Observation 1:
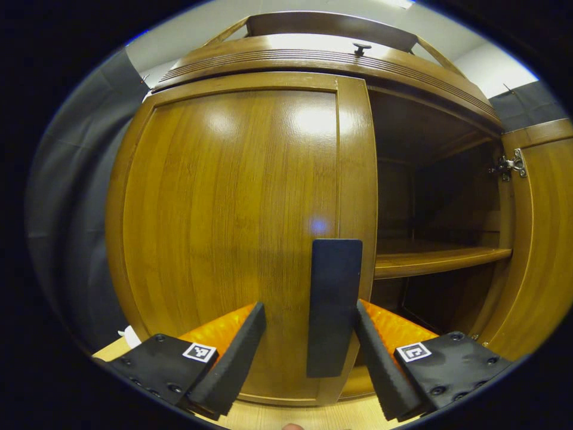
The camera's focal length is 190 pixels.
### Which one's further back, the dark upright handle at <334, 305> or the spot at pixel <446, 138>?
The spot at pixel <446, 138> is deeper.

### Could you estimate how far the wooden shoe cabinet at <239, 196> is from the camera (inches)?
Roughly 6.0 inches from the viewpoint.

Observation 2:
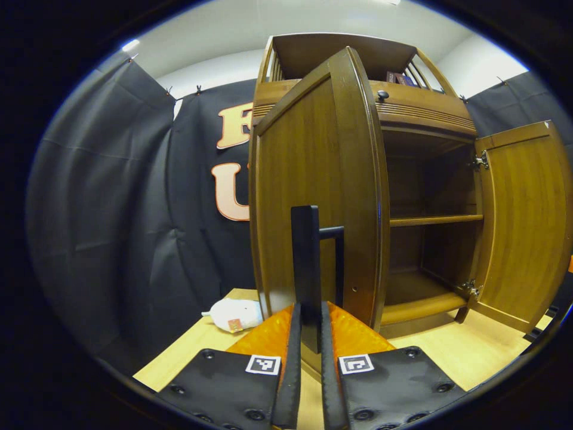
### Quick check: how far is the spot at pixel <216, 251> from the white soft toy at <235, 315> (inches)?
Straight line: 22.8 inches.

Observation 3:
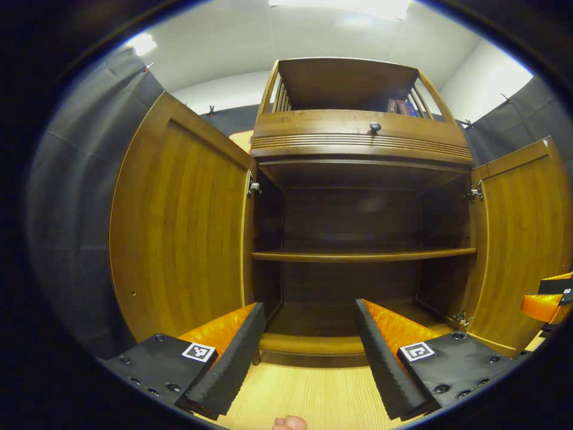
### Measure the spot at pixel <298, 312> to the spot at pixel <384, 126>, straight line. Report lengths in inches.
Somewhere around 29.2 inches.

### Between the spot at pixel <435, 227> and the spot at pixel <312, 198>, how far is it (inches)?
That's roughly 19.0 inches.

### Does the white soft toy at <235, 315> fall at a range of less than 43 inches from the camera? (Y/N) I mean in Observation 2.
Y

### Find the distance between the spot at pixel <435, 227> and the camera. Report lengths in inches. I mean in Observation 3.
Somewhere near 20.2 inches.

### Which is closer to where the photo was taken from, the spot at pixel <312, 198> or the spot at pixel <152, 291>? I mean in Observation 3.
Looks like the spot at pixel <152, 291>.

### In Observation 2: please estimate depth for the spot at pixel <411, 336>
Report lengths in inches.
It's roughly 13.2 inches from the lens.

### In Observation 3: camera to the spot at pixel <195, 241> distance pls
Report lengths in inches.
Estimated at 9.6 inches.

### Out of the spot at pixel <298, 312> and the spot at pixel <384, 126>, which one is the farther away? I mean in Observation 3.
Looks like the spot at pixel <298, 312>.

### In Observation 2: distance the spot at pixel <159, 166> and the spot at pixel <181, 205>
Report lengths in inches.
Looks like 10.7 inches.

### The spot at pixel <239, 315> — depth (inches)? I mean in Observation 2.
Somewhere near 18.4 inches.

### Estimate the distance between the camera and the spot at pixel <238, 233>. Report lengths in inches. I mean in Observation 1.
Roughly 5.9 inches from the viewpoint.

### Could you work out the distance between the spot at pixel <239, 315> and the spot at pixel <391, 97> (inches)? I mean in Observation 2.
Looks like 29.3 inches.

